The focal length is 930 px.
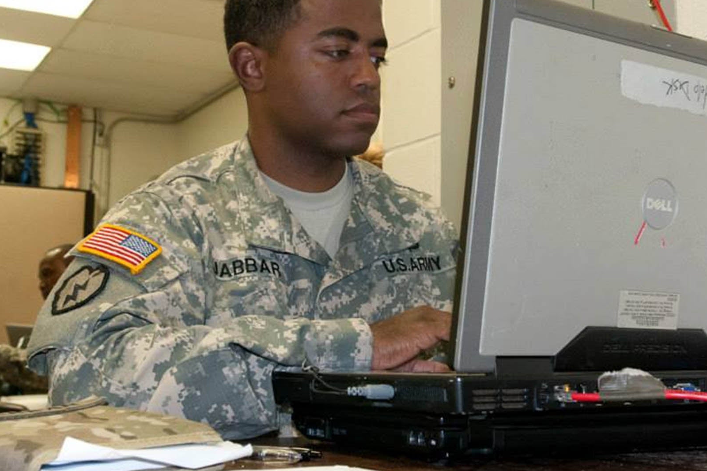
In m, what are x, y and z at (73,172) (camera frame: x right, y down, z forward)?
(-1.86, -0.42, 6.24)

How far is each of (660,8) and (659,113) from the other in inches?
37.4

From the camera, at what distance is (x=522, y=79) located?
68cm

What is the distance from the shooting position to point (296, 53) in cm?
149

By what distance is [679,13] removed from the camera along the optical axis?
5.11 feet

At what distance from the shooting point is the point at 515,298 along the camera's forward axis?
2.29 feet

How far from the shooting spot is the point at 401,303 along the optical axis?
1.49 metres

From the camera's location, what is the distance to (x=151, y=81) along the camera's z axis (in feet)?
18.5

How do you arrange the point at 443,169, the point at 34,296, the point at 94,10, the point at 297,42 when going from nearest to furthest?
the point at 297,42, the point at 443,169, the point at 94,10, the point at 34,296

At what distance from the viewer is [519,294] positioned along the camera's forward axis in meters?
0.70

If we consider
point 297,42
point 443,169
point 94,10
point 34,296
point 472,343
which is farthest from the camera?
point 34,296

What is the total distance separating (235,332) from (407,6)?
3.90 feet

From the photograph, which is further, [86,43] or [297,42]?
[86,43]

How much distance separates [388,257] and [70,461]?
910mm

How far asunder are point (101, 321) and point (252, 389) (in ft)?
0.71

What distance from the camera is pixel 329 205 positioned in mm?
1560

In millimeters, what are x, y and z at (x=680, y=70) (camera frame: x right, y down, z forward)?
(274, -138, 768)

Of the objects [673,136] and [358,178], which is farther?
[358,178]

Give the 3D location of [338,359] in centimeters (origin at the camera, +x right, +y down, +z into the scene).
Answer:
(-2, 14, 103)

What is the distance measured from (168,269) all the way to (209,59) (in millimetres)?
4121

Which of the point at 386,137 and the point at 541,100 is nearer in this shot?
the point at 541,100

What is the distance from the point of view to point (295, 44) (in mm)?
1495

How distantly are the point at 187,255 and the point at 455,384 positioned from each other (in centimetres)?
65
